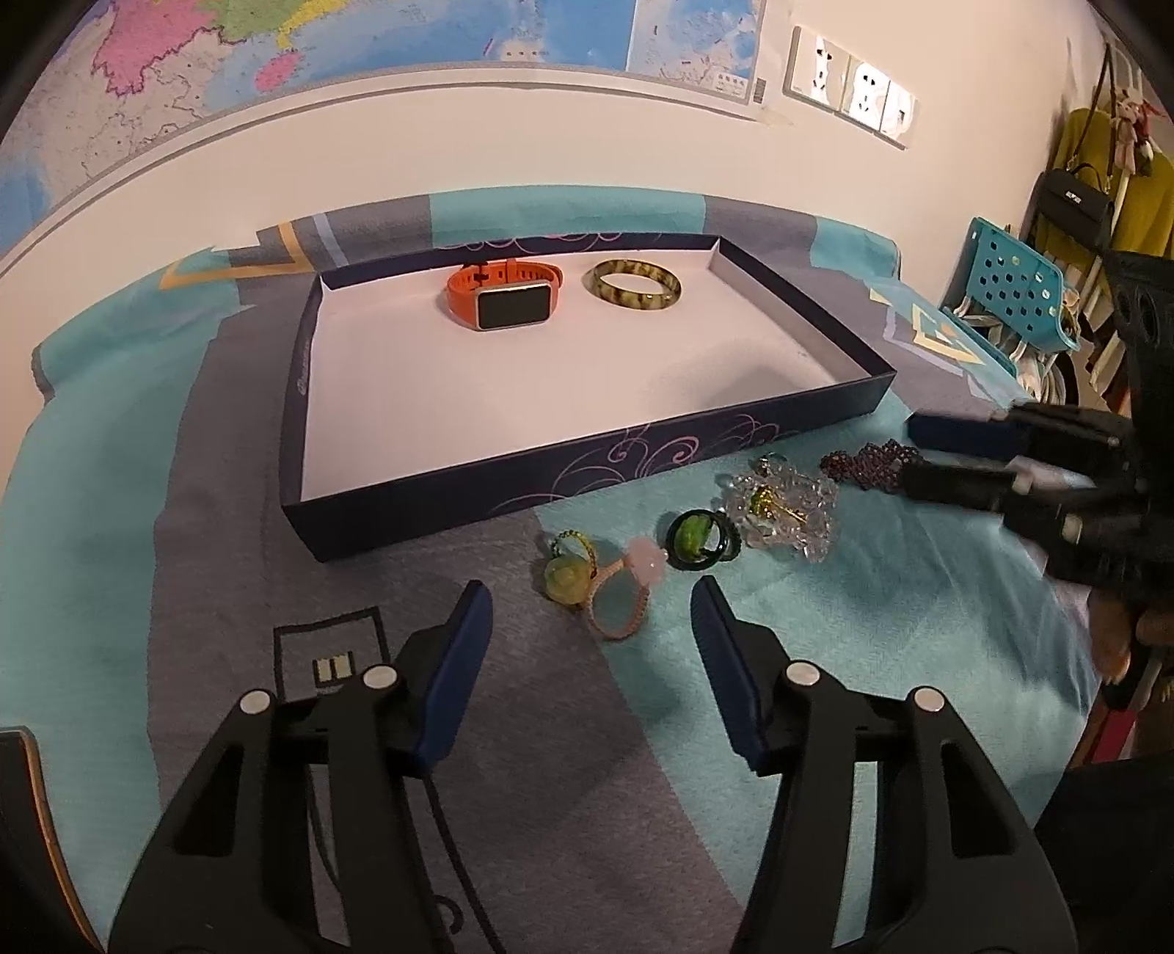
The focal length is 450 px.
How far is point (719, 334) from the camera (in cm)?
26.3
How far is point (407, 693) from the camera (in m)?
0.07
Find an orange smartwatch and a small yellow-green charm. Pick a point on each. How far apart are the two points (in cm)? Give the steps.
Orange smartwatch: at (511, 293), depth ≈ 22.3 cm
Small yellow-green charm: at (569, 574), depth ≈ 13.8 cm
Gap in the image plane ≈ 13.2 cm
Depth gap = 22.3 − 13.8 = 8.5 cm
Straight-line distance = √(gap in the image plane² + depth gap²) = √(13.2² + 8.5²) = 15.7 cm
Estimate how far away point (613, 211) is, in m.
0.35
